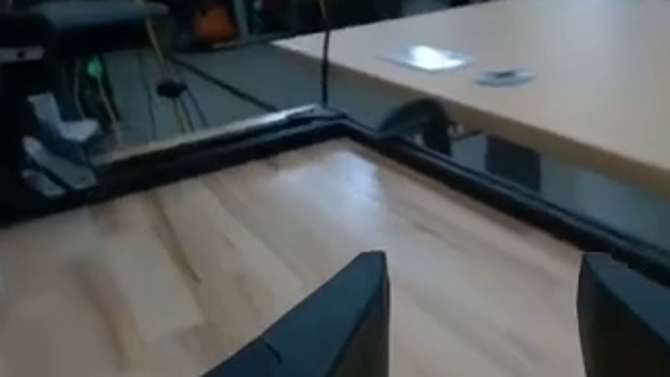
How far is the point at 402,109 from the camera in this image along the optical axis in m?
0.803

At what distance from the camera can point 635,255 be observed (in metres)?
0.441

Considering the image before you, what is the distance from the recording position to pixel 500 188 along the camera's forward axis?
0.574 meters

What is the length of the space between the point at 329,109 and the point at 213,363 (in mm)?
520

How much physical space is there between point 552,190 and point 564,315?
18.9 centimetres

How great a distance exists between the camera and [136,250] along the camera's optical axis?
60.4 cm

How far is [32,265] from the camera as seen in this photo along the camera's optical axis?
0.611 m

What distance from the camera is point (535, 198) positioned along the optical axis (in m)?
0.546

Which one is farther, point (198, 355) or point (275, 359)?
point (198, 355)

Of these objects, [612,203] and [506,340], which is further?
[612,203]

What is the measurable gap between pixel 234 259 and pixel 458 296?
0.198 m

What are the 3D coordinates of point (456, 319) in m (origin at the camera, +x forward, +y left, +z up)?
(0.425, -0.078, -0.083)

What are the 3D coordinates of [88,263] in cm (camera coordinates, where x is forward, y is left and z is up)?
(59.7, 20.5, -6.2)

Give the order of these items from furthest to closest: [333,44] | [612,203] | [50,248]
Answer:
1. [333,44]
2. [50,248]
3. [612,203]

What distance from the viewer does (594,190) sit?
55.5 centimetres

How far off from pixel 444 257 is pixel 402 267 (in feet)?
0.110

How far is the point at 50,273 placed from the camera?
1.925 ft

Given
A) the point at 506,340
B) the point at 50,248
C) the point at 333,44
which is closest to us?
the point at 506,340

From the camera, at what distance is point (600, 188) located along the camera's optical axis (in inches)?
21.92

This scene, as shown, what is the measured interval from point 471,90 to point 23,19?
19.64 inches

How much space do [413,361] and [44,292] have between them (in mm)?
314

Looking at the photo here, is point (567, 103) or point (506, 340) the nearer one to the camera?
point (506, 340)

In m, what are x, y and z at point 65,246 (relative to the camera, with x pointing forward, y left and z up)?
(0.639, 0.239, -0.052)
